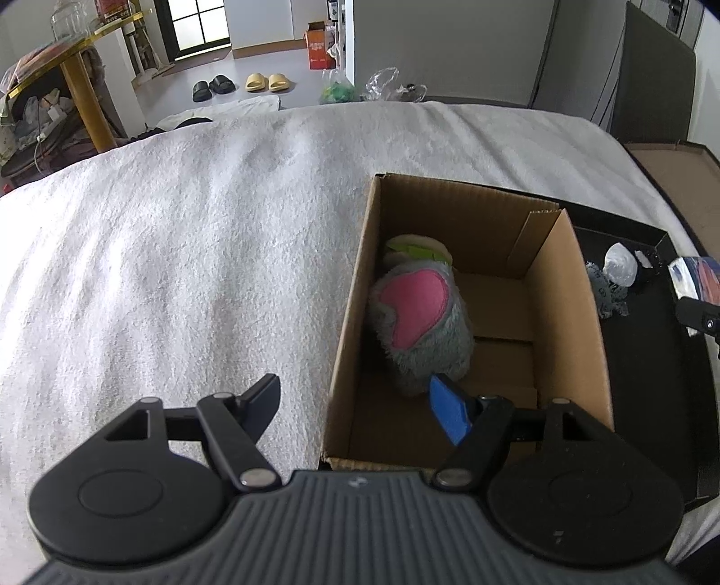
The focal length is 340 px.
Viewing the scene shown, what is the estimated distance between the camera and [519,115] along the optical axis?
0.485 meters

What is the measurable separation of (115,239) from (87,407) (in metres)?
0.226

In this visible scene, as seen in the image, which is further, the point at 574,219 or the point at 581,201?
the point at 581,201

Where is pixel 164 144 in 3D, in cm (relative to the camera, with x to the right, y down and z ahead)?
(-33.0, -26.5, 46.0)

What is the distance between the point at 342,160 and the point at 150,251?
264mm

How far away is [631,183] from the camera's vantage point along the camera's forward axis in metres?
0.389

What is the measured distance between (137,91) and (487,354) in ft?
9.508

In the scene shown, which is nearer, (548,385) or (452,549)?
(452,549)

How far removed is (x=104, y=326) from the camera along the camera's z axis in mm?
279

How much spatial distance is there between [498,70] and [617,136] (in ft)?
3.228

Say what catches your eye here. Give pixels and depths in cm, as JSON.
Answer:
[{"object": "grey-and-pink plush", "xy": [420, 324], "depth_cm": 19.0}, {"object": "burger toy", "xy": [416, 247], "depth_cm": 25.0}, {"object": "cardboard box", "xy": [355, 288], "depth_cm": 17.6}]

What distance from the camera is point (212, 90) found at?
1542mm

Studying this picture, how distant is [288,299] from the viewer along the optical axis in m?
0.286

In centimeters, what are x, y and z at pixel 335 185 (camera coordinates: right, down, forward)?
(-2.5, -13.3, 37.5)

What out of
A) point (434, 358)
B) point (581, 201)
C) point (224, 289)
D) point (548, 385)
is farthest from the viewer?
point (581, 201)

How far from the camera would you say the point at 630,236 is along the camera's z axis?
1.051 feet

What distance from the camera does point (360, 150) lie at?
42.2 centimetres

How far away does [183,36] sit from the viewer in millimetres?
1925
